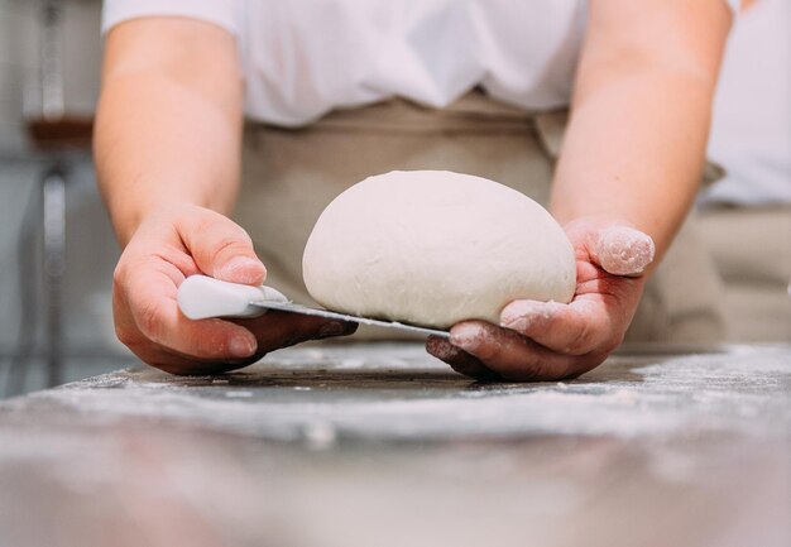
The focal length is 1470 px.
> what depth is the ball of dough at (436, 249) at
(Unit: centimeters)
97.1 cm
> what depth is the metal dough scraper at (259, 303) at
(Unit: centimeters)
93.6 cm
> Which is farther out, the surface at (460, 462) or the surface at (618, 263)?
the surface at (618, 263)
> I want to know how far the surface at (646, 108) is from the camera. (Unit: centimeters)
121.7 cm
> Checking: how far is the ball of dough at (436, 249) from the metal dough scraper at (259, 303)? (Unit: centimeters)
12.4 cm
